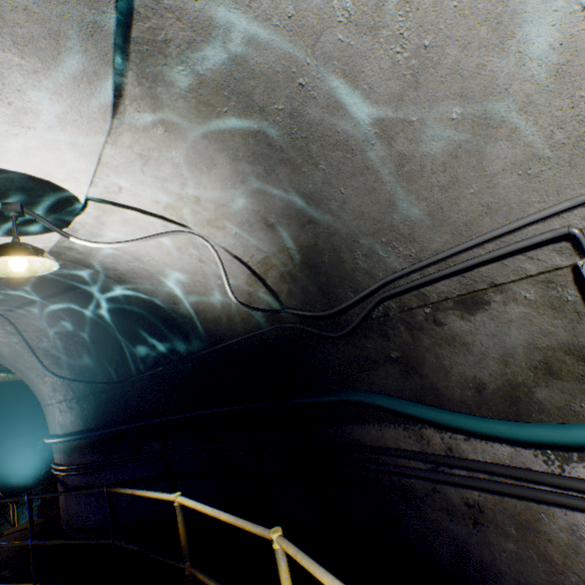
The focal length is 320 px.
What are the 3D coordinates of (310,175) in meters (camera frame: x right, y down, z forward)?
(0.12, -0.82, 2.20)

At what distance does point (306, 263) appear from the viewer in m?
2.86

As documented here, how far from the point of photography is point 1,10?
4.18 ft

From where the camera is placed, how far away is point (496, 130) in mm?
1463

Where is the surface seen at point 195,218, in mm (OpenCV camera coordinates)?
(-890, -687, 2967)

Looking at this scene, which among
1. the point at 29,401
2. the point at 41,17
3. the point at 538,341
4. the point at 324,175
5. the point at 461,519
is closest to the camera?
the point at 41,17

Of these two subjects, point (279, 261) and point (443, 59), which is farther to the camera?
point (279, 261)

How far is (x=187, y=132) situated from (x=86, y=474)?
5935mm

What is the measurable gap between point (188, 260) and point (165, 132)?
1.59 m

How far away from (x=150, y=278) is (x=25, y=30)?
2852mm

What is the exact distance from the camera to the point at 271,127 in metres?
1.99

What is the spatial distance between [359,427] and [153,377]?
11.1ft

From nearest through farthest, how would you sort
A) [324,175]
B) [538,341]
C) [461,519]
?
[538,341] < [324,175] < [461,519]

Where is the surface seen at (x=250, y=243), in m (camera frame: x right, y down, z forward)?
(-0.39, -0.46, 3.01)

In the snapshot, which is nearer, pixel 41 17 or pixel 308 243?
pixel 41 17

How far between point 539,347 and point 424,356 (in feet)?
2.53

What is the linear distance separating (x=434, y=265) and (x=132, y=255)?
3165 millimetres

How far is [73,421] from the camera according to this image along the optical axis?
5633 mm

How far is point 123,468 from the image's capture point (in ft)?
17.2

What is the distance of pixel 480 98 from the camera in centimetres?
141

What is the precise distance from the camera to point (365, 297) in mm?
2663

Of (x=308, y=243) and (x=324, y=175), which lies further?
(x=308, y=243)

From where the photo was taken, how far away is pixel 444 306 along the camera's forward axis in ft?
7.07
